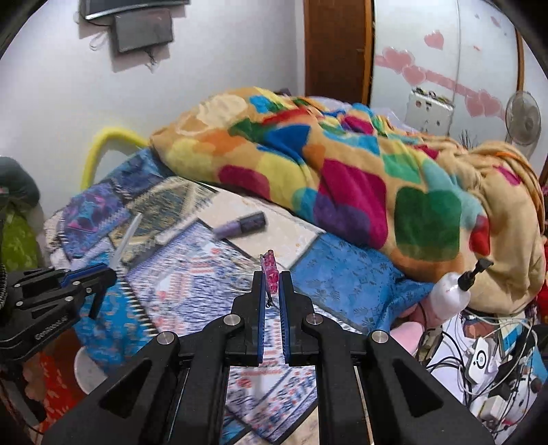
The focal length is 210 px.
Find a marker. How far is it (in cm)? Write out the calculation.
Pixel: (252, 223)
Opposite edges: (215, 235), (265, 218)
Apparent size = sqrt((265 - 215)**2 + (235 - 218)**2) = 53 px
Real size ~ 8.5 cm
Depth = focal length * real size / apparent size = 210 * 8.5 / 53 = 33.7 cm
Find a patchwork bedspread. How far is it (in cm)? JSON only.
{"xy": [436, 206], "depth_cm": 28.1}
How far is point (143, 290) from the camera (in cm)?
26.8
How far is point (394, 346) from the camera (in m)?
0.052
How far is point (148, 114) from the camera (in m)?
1.054
